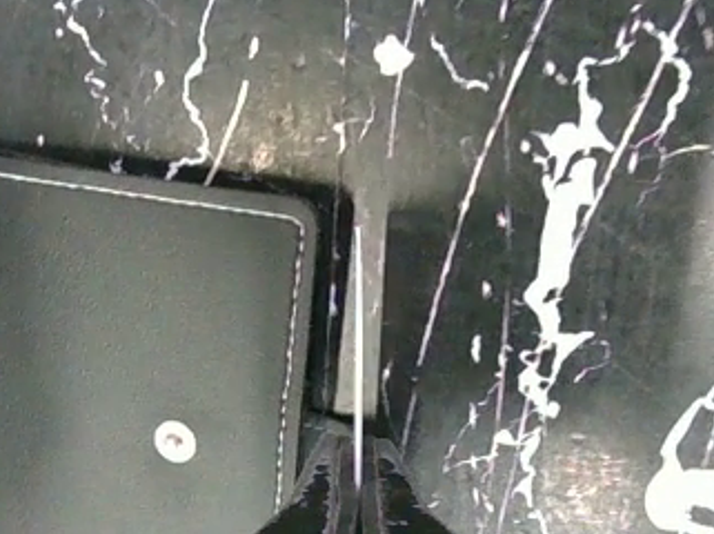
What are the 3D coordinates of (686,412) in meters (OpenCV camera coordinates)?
(0.062, 0.028, 0.162)

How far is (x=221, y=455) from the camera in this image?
17.8 cm

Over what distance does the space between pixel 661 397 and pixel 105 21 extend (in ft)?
0.421

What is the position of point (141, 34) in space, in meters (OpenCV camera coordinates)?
(-0.041, -0.044, 0.172)

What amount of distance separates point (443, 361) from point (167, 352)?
56 millimetres

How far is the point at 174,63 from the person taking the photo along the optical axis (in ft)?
0.562

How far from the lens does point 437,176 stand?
0.164 meters

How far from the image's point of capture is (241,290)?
0.170 meters

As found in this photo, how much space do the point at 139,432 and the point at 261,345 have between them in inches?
1.37

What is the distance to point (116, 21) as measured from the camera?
0.566 ft

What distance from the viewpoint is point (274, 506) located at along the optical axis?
17.8cm

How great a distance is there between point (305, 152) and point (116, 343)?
0.056m

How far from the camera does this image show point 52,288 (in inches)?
7.24

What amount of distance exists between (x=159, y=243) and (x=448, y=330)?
0.195 feet

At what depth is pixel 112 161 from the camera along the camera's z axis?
17.9 centimetres

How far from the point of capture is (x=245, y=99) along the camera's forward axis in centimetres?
17.0

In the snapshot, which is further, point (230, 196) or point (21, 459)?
point (21, 459)

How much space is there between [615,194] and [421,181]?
35 mm

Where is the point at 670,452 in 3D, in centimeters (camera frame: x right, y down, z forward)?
(6.1, 3.6, 16.4)

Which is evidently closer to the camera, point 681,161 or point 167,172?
point 681,161
